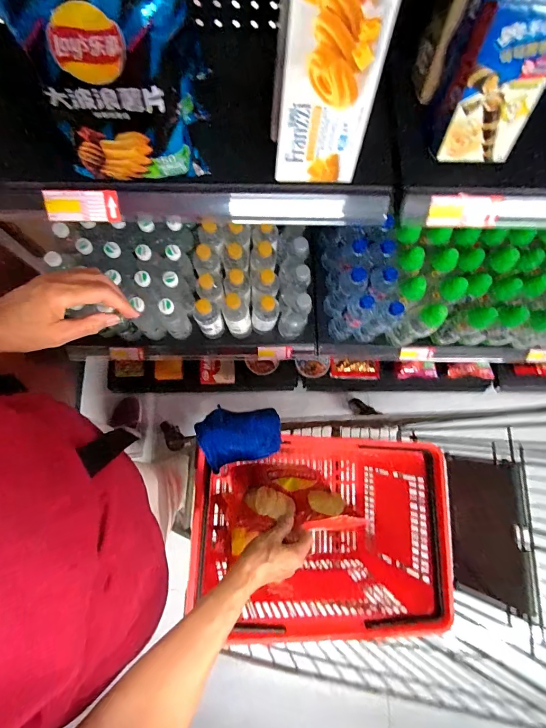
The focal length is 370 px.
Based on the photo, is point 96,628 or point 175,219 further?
point 175,219

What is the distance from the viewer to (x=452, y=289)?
2.771ft

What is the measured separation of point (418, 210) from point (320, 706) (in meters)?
1.76

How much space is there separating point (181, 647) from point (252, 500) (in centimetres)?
24.8

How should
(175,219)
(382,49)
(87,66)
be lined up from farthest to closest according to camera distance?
(175,219) > (382,49) > (87,66)

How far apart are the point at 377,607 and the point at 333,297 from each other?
661mm

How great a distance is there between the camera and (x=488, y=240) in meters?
0.90

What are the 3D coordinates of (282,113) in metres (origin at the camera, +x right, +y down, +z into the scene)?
(0.009, -0.269, 0.374)

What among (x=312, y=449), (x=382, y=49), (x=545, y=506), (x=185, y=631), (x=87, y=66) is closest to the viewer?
(x=87, y=66)

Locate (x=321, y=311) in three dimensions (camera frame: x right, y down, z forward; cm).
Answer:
(12.4, -14.2, 97.6)

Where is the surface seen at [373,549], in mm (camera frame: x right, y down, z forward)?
(234, 437, 931)

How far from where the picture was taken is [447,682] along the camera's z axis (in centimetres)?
66.4

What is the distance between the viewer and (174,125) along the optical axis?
364 millimetres

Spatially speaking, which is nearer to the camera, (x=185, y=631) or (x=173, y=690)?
(x=173, y=690)

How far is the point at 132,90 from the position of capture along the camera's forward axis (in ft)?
1.03

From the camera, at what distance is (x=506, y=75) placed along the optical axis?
1.287ft

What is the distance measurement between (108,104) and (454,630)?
3.454 ft

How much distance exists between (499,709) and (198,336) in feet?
2.95

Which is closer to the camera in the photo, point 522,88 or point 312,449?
point 522,88

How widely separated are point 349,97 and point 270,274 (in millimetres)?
487

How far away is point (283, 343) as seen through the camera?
1040mm

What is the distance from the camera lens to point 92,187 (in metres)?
0.44

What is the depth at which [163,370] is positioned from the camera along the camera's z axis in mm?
1279
